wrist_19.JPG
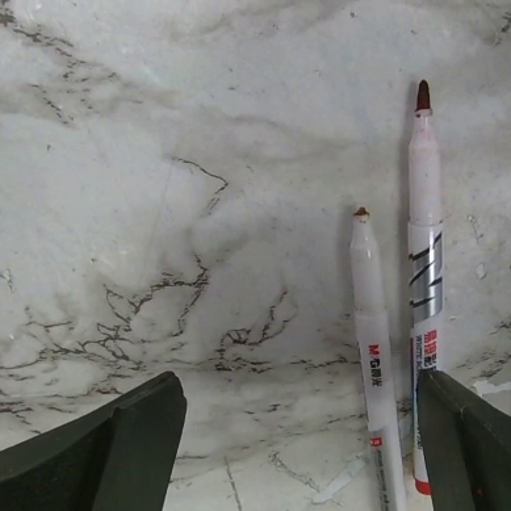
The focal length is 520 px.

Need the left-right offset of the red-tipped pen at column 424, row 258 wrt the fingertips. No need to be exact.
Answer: Right 35 mm.
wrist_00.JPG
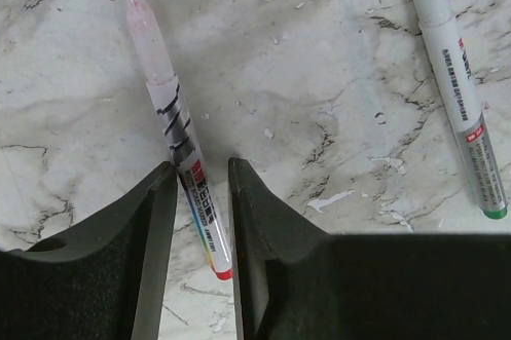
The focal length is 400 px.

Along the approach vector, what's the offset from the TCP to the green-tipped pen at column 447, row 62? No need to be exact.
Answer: About 9 mm.
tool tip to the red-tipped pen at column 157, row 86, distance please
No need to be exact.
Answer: About 40 mm.
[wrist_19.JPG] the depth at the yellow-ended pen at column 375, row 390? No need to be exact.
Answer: About 164 mm.
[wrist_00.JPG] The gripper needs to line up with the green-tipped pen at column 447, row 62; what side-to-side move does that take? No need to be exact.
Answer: Right 77 mm.
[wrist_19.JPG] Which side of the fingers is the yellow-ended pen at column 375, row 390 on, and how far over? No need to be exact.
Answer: Right 23 mm.
